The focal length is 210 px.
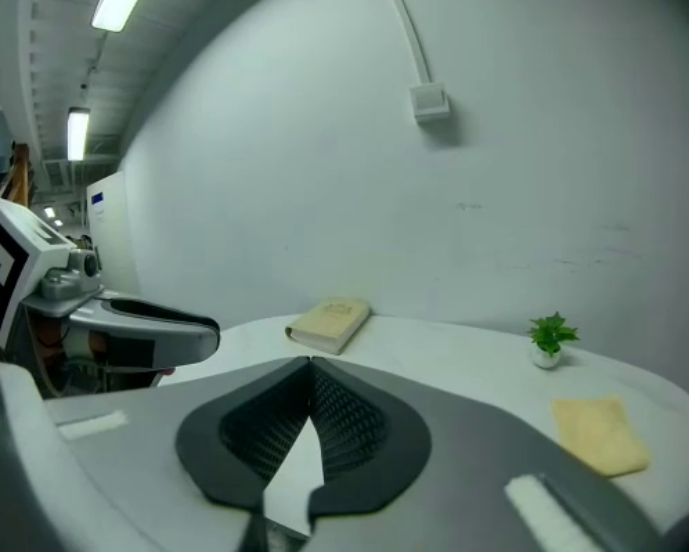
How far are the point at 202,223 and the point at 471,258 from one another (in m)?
1.190

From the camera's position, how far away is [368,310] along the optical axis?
65.5 cm

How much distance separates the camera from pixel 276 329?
0.593 meters

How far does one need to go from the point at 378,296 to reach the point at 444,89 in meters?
0.585

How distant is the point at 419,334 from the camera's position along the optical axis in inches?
21.11

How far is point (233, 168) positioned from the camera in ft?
2.459

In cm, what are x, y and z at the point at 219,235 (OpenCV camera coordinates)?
(-61.2, -19.3, 90.1)

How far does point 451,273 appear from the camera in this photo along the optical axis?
534 millimetres

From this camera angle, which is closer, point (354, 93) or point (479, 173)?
point (479, 173)

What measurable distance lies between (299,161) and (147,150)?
1.746 m

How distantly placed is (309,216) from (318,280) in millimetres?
220

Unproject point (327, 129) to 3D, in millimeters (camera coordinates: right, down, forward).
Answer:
(-42, -445, 549)

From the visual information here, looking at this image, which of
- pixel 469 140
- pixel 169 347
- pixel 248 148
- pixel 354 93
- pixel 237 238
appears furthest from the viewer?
pixel 237 238

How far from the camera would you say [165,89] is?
85.1 centimetres

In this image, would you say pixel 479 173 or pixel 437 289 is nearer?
pixel 479 173

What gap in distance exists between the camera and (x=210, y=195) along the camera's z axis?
0.859m

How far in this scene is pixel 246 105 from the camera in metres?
0.632

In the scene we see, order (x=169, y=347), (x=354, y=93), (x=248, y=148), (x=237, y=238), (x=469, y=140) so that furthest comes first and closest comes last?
(x=237, y=238) → (x=248, y=148) → (x=354, y=93) → (x=469, y=140) → (x=169, y=347)

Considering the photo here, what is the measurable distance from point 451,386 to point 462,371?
0.172ft

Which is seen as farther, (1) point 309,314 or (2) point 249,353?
(1) point 309,314

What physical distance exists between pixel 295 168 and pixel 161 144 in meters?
1.342

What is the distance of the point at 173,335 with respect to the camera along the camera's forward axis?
10.7cm

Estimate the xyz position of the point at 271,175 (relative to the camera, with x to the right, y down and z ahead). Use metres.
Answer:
(-0.259, -0.369, 0.678)
